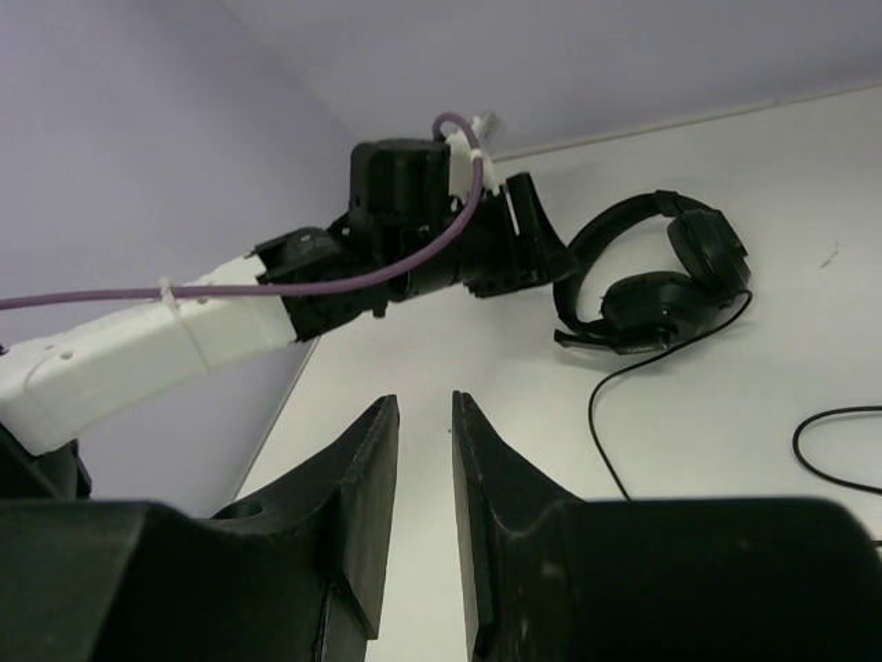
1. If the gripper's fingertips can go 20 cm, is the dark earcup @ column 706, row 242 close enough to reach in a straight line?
no
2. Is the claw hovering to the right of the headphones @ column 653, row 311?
no
